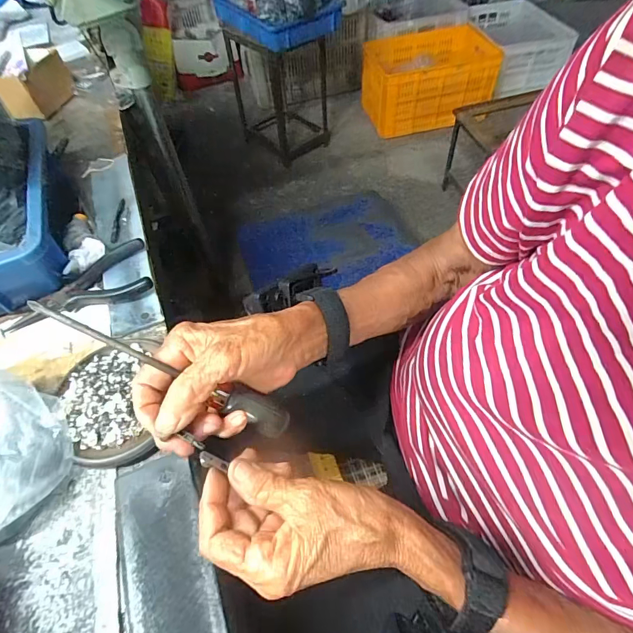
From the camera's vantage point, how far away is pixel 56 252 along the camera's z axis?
1.387 ft

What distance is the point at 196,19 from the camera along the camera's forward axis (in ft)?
7.017

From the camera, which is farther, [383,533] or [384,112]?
[384,112]

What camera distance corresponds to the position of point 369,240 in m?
1.199

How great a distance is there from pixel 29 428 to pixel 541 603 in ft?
1.183

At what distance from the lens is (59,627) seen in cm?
25.2

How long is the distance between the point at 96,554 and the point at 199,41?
7.765 feet

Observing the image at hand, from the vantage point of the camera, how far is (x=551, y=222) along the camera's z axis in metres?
0.241

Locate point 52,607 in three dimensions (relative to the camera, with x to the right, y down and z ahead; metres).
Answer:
(-0.176, 0.193, 0.259)

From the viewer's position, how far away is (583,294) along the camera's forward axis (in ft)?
0.713

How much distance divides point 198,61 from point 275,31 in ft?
3.596

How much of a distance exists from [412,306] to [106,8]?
0.602 metres

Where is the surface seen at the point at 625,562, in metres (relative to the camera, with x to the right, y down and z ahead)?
(0.160, 0.128, 0.209)

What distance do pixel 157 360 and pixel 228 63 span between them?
2.294 metres

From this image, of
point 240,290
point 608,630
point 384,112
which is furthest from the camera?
point 384,112

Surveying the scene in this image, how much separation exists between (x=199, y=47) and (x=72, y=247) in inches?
80.21

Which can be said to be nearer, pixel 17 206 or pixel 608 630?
pixel 608 630

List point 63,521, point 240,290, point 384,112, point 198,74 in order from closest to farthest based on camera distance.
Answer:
1. point 63,521
2. point 240,290
3. point 384,112
4. point 198,74

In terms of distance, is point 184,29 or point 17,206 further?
point 184,29

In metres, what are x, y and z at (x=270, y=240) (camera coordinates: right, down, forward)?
(-0.145, -0.237, 1.208)

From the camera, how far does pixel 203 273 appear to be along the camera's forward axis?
1.113m

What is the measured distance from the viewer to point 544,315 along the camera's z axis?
0.242 m

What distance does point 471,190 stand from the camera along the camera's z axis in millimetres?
306
